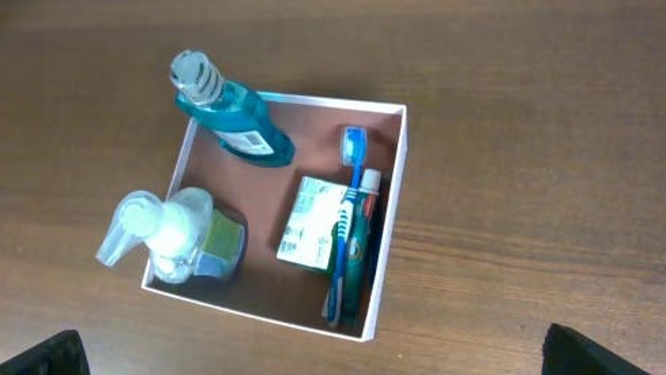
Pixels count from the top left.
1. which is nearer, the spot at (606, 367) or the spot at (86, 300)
The spot at (606, 367).
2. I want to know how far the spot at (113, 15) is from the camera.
586 millimetres.
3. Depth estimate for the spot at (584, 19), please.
471 millimetres.
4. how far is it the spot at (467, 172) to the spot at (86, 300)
427 millimetres.
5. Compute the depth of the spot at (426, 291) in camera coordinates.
415 millimetres.
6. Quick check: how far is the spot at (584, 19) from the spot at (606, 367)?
489 millimetres.
